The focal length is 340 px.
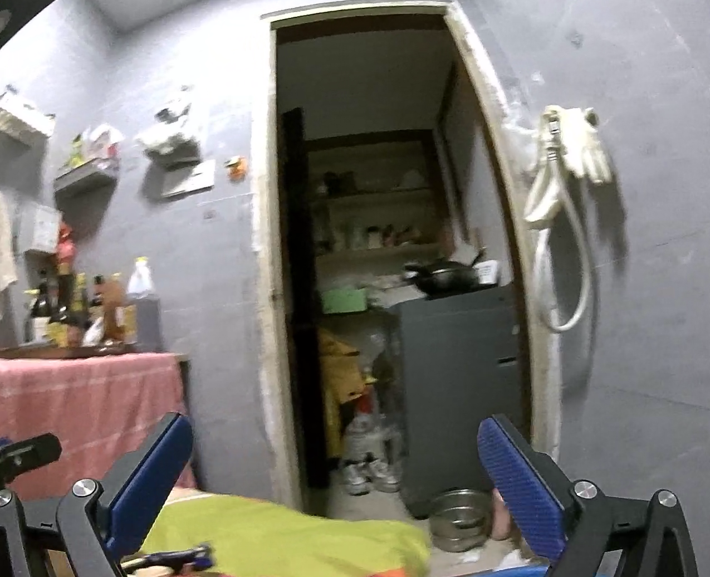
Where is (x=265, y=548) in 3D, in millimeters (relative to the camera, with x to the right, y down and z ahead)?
(-98, 298, 300)

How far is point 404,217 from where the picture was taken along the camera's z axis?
7.082ft

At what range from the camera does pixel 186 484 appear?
0.633 meters

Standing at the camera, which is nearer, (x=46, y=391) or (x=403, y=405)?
(x=46, y=391)

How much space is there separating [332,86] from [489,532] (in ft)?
7.083

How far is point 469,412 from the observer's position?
111.0 cm

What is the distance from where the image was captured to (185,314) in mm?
827

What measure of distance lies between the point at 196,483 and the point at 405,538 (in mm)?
708

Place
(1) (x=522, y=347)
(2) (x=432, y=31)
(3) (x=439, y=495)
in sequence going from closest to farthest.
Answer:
(1) (x=522, y=347) < (3) (x=439, y=495) < (2) (x=432, y=31)

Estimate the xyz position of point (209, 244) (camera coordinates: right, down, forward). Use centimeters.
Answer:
(-38.6, -12.3, 85.1)

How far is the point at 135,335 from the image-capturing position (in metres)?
0.659

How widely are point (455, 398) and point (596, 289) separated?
0.622 metres

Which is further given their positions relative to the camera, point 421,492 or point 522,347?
point 421,492

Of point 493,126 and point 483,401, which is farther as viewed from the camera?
point 483,401

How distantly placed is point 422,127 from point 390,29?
1.126 m

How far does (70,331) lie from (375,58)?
172.6cm

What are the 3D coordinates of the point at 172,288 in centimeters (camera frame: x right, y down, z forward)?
(-49.2, -0.6, 83.7)

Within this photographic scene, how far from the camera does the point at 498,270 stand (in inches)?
57.11

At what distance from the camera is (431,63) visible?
1.509 metres

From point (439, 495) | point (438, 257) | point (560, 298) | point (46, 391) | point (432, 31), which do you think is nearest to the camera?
point (46, 391)

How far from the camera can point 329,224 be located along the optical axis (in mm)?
2163

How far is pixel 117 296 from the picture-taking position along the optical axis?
72.8cm

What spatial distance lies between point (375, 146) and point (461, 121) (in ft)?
2.477
